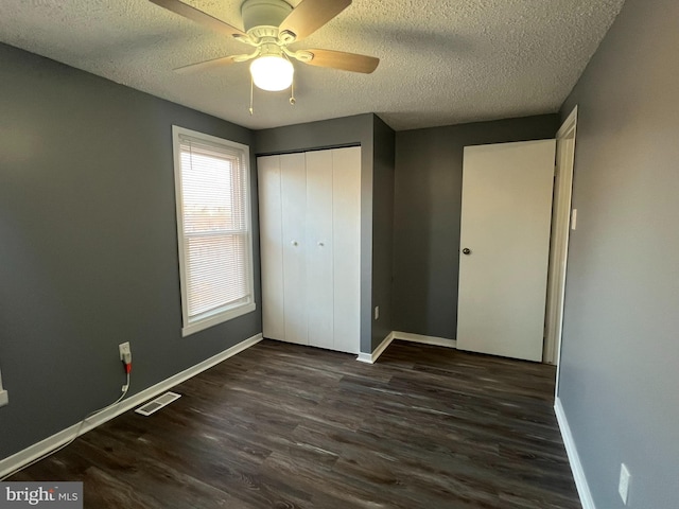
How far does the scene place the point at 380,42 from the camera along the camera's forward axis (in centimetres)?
168

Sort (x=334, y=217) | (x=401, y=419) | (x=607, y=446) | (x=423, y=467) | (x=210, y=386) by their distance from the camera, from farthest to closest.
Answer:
(x=334, y=217) → (x=210, y=386) → (x=401, y=419) → (x=423, y=467) → (x=607, y=446)

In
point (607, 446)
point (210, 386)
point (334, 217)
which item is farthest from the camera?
point (334, 217)

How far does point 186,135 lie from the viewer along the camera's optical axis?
2.66m

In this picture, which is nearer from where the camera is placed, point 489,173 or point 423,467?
point 423,467

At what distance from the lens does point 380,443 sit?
1968mm

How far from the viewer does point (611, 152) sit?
1446 millimetres

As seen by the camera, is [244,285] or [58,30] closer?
[58,30]

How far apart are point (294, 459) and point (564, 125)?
2.92m

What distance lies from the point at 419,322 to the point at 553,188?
5.78 ft

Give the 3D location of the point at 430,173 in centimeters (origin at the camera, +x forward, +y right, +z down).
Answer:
(334, 91, -81)

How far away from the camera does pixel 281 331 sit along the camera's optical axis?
3562 millimetres

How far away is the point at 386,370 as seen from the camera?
115 inches

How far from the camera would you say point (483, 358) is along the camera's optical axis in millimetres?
3139

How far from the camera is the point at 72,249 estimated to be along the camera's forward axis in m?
1.97

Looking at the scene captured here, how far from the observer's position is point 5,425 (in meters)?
1.74

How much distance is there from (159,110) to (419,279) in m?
2.74

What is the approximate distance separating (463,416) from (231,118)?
3.00 m

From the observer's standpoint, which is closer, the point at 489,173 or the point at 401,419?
the point at 401,419

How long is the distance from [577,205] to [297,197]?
2.26 metres

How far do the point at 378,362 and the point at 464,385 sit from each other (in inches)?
30.3

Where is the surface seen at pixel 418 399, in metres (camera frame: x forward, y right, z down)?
(2.45, 0.58, 1.06)

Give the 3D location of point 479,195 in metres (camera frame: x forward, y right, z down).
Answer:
(3.10, 1.30, -0.55)
